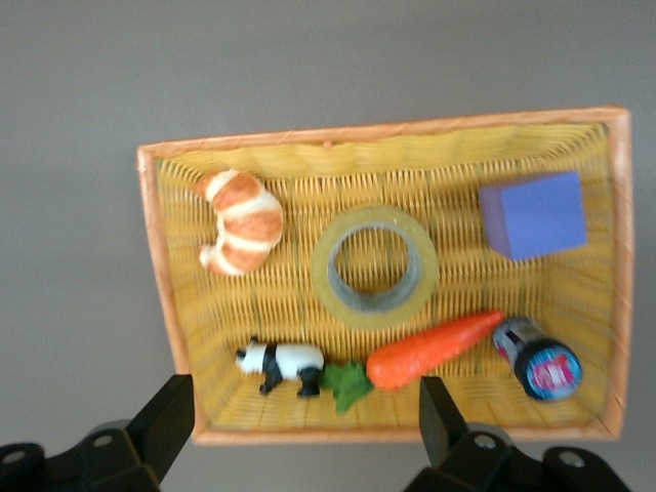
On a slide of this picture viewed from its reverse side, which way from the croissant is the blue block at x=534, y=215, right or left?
left

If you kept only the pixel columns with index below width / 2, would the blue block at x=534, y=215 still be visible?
no

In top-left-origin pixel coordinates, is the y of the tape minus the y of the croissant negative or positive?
positive

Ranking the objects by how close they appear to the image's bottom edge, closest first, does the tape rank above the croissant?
yes

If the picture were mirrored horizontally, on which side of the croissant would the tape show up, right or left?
left

